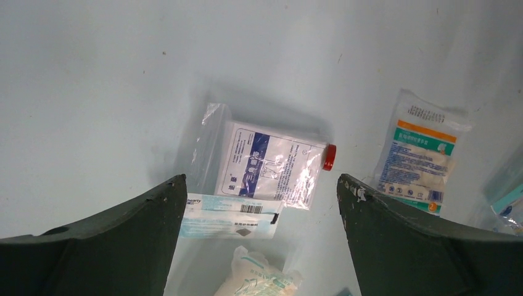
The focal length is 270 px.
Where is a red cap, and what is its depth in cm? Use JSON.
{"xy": [331, 147], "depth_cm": 25.2}
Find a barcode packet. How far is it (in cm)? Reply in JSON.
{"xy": [416, 163], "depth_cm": 29.3}
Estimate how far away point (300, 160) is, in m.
0.242
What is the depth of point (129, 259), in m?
0.087
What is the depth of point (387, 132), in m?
0.280
